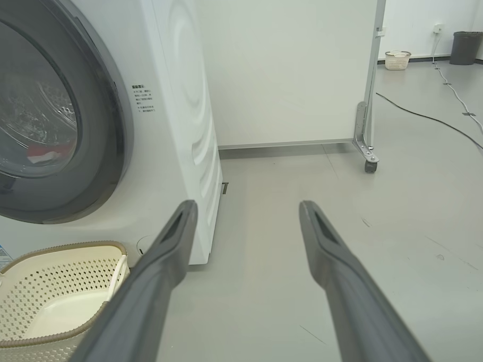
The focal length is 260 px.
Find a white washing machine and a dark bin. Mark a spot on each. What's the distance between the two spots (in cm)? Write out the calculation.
White washing machine: at (57, 127), depth ≈ 52.8 cm
Dark bin: at (467, 39), depth ≈ 218.8 cm
Offset across the image ≈ 270.4 cm
Depth offset = 218.8 − 52.8 = 166.0 cm
Distance = √(offset across the image² + depth offset²) = √(270.4² + 166.0²) = 317.3 cm
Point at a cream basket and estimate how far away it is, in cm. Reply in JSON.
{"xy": [31, 323], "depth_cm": 57.1}
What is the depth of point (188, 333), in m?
0.546
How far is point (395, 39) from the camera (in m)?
2.418
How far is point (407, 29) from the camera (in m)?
2.366
